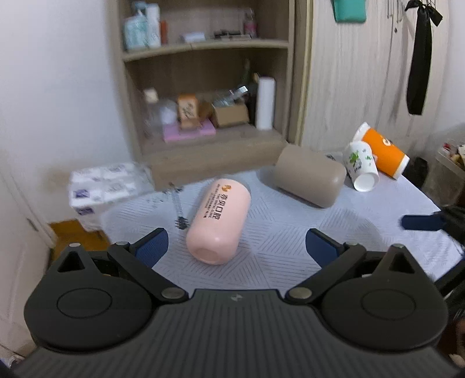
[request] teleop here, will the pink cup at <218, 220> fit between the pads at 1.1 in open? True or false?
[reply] False.
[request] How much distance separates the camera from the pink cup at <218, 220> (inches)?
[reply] 9.4 in.
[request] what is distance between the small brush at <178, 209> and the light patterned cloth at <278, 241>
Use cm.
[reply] 15.9 cm.
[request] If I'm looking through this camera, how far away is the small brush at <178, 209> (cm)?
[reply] 32.9 cm.
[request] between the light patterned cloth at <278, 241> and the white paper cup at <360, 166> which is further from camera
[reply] The white paper cup.
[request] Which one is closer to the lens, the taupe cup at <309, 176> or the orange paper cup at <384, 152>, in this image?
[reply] The taupe cup.
